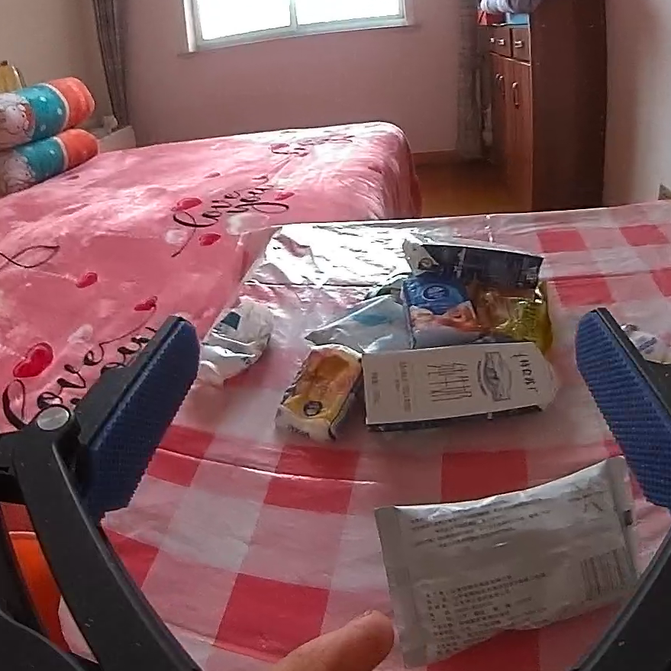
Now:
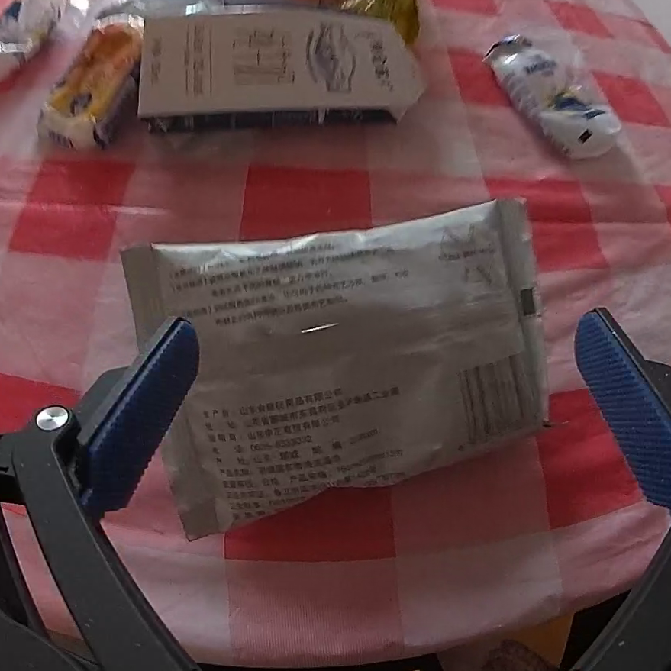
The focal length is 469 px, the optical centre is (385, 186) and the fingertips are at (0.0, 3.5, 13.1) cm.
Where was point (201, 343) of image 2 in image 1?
[429, 558]
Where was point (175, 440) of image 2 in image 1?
[403, 611]
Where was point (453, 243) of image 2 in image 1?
[577, 491]
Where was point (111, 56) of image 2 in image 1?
[333, 375]
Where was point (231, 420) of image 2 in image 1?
[444, 597]
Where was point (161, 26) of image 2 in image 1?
[375, 362]
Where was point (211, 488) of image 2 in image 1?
[425, 638]
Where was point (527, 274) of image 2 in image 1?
[627, 501]
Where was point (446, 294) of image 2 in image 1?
[573, 520]
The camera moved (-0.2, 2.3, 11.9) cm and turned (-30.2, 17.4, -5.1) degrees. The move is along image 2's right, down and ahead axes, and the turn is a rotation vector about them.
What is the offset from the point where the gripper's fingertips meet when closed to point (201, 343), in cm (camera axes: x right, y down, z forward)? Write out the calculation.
Same point in image 1: (429, 558)
Lens distortion: too large to triangulate
Depth ~ 12.5 cm
Right of the camera ~ -5.4 cm
Down from the camera ~ 4.6 cm
From the fingertips = (right, down, depth) - fingertips = (-5.4, 4.6, 12.5) - (0.0, 3.5, 13.1) = (-5.4, 1.1, -0.6) cm
Would the fingertips close on that exact spot? no
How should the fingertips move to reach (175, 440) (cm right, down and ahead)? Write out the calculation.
Same point in image 1: (403, 611)
Lens distortion: too large to triangulate
Depth ~ 11.6 cm
Right of the camera ~ -6.3 cm
Down from the camera ~ 7.6 cm
From the fingertips = (right, down, depth) - fingertips = (-6.3, 7.6, 11.6) - (0.0, 3.5, 13.1) = (-6.3, 4.1, -1.5) cm
Would the fingertips close on that exact spot? no
